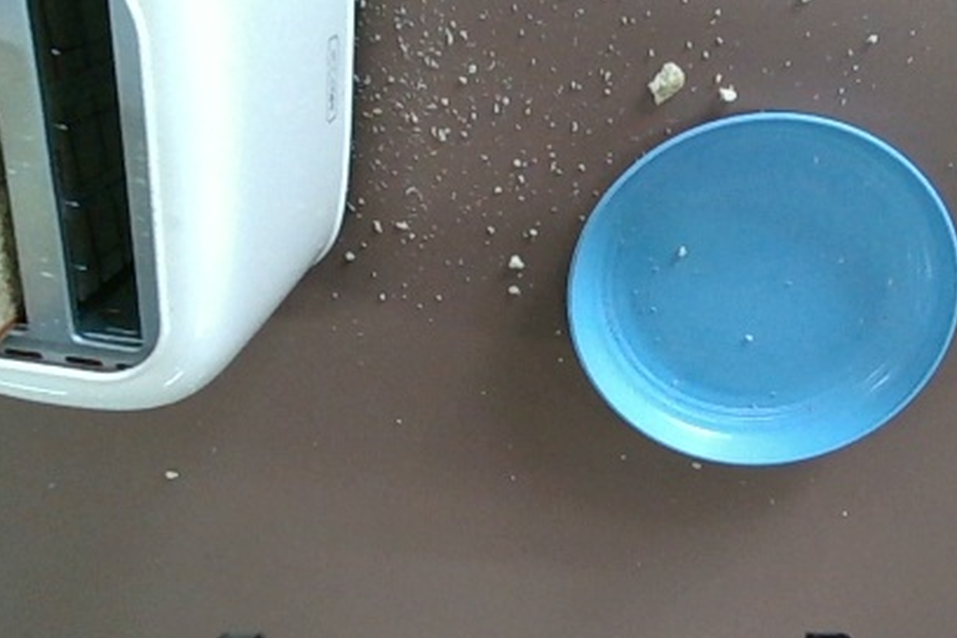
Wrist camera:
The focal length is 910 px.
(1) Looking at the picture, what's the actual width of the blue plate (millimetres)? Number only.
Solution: 195
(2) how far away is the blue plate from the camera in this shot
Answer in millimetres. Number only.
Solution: 474
